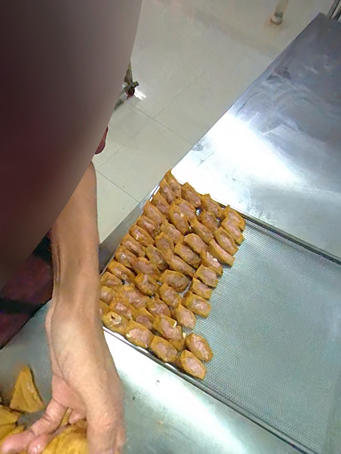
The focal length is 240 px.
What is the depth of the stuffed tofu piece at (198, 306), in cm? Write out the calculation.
Endpoints: (183, 297), (209, 312)
Actual span ≈ 6.8 cm
Apparent span = √((209 - 183)² + (312 - 297)²) = 30 px
Distance from the camera = focal length · actual span / apparent span = 240 · 6.8 / 30 = 54.4 cm
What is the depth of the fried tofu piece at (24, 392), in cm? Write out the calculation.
Endpoints: (26, 366), (26, 413)
Actual span ≈ 9.2 cm
Apparent span = 413 - 366 = 47 px
Distance from the camera = focal length · actual span / apparent span = 240 · 9.2 / 47 = 47.0 cm
